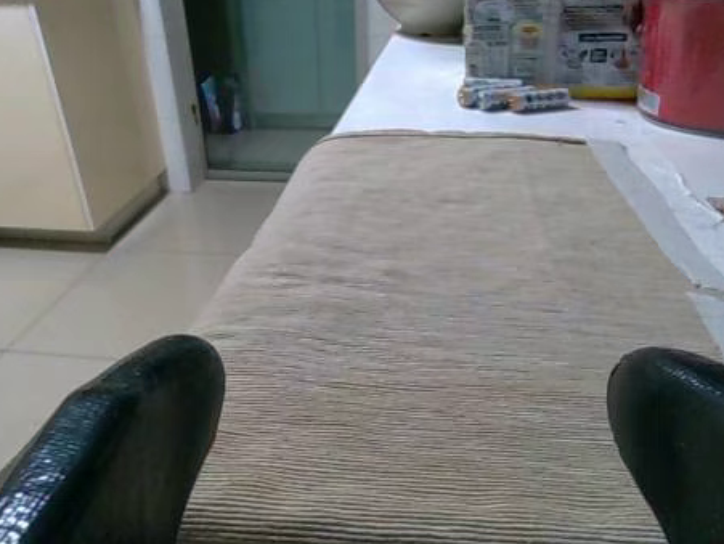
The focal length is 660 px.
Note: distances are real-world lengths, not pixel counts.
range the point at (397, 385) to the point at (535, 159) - 230 millimeters
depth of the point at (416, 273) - 261 millimeters
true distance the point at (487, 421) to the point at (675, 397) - 103 millimeters
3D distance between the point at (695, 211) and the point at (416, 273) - 157 millimeters
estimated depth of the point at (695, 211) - 319 millimeters
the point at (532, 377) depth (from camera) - 200 millimeters
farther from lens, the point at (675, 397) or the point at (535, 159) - the point at (535, 159)
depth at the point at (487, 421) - 182 millimeters
